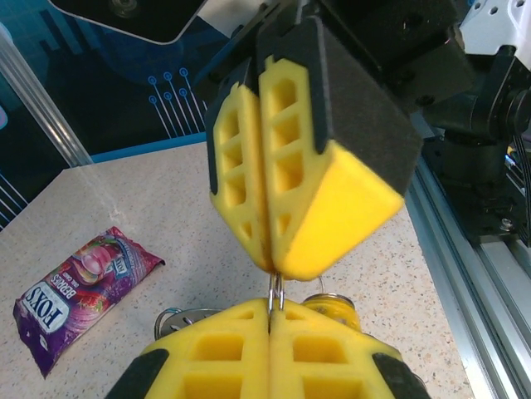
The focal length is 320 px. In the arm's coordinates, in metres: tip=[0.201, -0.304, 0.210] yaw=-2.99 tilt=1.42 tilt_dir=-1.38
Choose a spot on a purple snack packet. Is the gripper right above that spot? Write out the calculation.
Purple snack packet: pixel (78, 296)
Going straight down, the gripper lands: below the image
Gap right in the image ~ -0.274 m
Gap up in the image ~ 0.174 m
Image right, in the arm's axes = (cos(yaw), sin(yaw)) = (cos(-2.99), sin(-2.99)) = (-0.989, -0.151)
Image up, in the arm's axes = (-sin(yaw), cos(yaw)) = (0.151, -0.989)
Move = gap right * image right + gap up * image up = -0.274 * (-0.989, -0.151) + 0.174 * (0.151, -0.989) = (0.297, -0.131) m
Goal = tip + move = (0.201, -0.304) + (0.297, -0.131) = (0.498, -0.435) m
Length of the move = sqrt(0.297**2 + (-0.131)**2) = 0.325 m
Lined up (within 0.02 m)? 0.325 >= 0.02, so no
